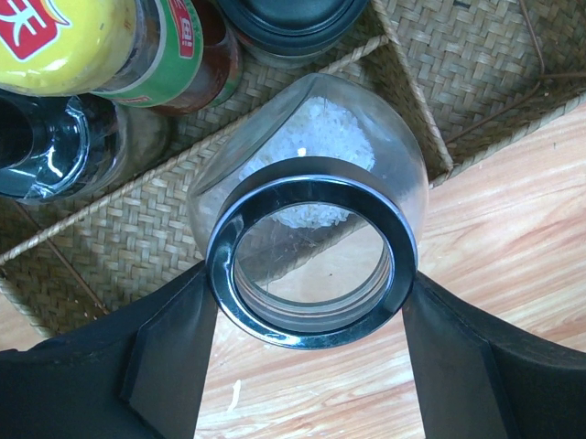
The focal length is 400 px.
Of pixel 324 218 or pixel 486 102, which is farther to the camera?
pixel 486 102

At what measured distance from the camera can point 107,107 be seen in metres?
0.165

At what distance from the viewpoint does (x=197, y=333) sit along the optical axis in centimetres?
12.0

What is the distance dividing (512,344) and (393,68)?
6.92 inches

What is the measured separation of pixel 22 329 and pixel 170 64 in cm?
28.0

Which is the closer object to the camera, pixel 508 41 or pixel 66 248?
pixel 508 41

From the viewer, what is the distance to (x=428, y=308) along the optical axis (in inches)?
4.28

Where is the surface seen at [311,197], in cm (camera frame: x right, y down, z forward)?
(0.6, -0.7, 11.5)

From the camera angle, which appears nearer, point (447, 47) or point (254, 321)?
point (254, 321)

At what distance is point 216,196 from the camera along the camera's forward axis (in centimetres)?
14.4

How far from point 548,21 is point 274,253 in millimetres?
234

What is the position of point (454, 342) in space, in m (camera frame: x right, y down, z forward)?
(0.037, 0.028, 0.087)

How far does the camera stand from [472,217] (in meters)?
0.287

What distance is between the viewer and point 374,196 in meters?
0.114

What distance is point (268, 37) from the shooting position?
0.473 ft

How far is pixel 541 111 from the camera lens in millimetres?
222

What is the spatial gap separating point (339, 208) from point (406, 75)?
0.376ft

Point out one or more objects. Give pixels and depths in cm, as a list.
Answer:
- yellow-capped bottle (36, 37): 7.0 cm
- black-lidded jar (292, 18): 14.1 cm
